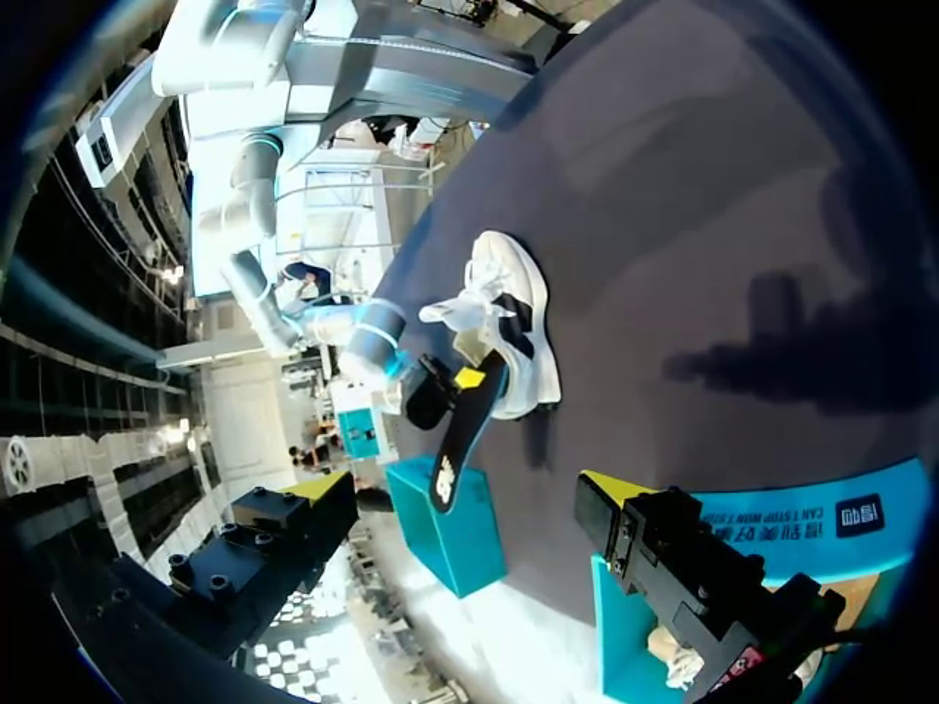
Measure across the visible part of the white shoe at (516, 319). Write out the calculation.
Real size ≈ 14.6 cm
Edge pixels: (467, 357), (548, 296)
Size in pixels = √((548 - 467)² + (357 - 296)²) = 101 px
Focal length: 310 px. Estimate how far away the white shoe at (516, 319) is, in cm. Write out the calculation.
Depth = focal length · real size / size in pixels = 310 · 14.6 / 101 = 44.8 cm
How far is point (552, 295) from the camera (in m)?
0.426
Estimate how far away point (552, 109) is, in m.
0.341
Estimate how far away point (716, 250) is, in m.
0.218
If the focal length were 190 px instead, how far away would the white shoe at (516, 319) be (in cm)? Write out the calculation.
Depth = focal length · real size / size in pixels = 190 · 14.6 / 101 = 27.5 cm
